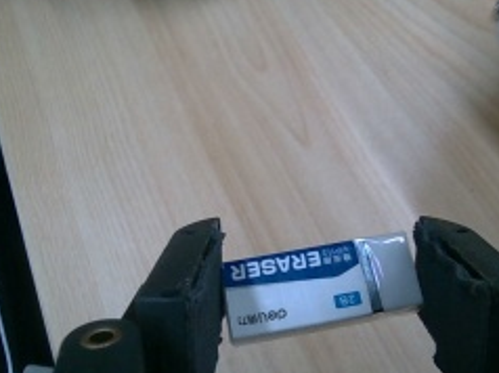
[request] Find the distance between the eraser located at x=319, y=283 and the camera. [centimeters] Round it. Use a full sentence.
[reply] The camera sees the eraser located at x=319, y=283 at a depth of 9 cm.
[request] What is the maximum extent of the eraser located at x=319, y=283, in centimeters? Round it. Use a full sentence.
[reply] End to end, the eraser located at x=319, y=283 spans about 4 cm.
